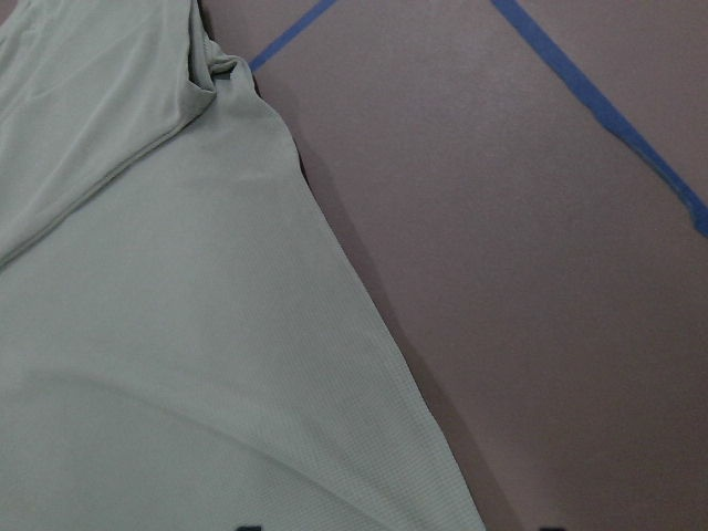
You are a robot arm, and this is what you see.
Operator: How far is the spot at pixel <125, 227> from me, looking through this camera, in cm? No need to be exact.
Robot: 38 centimeters.
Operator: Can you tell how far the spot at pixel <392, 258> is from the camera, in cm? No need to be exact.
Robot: It's roughly 29 centimeters from the lens.
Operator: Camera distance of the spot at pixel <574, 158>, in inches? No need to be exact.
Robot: 10 inches, roughly.
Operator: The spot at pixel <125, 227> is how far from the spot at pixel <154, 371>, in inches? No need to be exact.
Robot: Around 5 inches.
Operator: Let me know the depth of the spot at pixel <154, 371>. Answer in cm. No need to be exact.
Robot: About 34 centimeters from the camera.
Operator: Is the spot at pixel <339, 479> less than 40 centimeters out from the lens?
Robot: Yes
